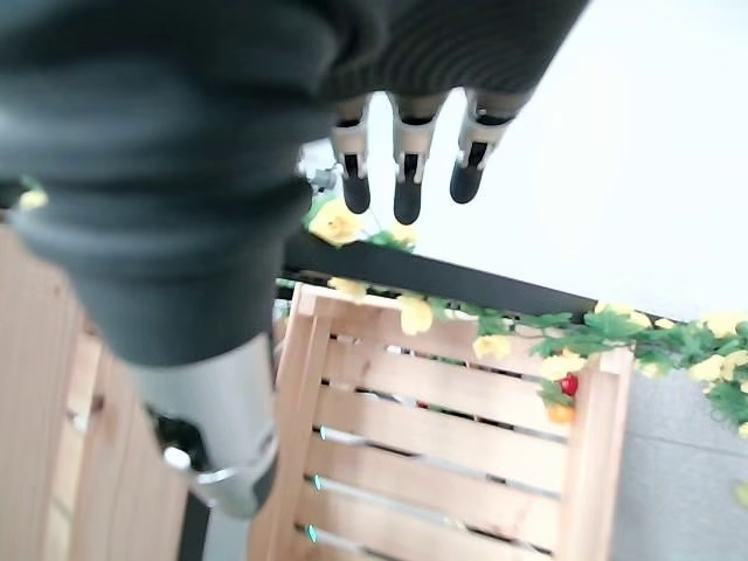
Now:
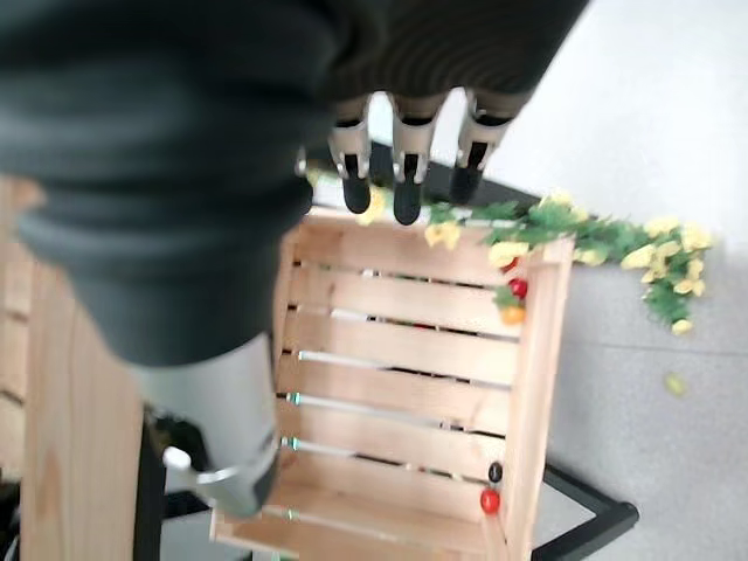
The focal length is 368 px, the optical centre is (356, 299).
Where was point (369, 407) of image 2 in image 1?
[400, 501]
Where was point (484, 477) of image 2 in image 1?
out of view
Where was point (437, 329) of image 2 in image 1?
[476, 419]
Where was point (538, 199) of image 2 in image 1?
[592, 302]
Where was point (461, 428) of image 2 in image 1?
[502, 538]
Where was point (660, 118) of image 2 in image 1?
[718, 201]
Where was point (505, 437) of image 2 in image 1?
[552, 553]
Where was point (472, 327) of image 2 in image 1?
[514, 421]
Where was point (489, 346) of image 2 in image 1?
[534, 445]
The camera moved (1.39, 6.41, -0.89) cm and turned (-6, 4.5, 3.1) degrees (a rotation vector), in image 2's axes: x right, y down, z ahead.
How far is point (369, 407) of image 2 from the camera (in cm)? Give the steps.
In image 1: (400, 501)
Lens distortion: small
Without the rotation = (400, 501) rotated by (6, -4.5, -3.1) degrees = (379, 450)
Parallax in y = 450 − 407 = 43 px
Pixels from centre = 450 − 299 = 151 px
Depth = (focal length × move down − pixels from centre × move ahead) / parallax = (368 × 6.41 − 151 × (-0.89)) / 43 = (2358.88 − (-134.39)) / 43 = 2493.27 / 43 = 58.0 cm
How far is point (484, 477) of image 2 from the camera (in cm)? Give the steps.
In image 1: out of view, so can't triangulate
Depth ≈ 55.1 cm
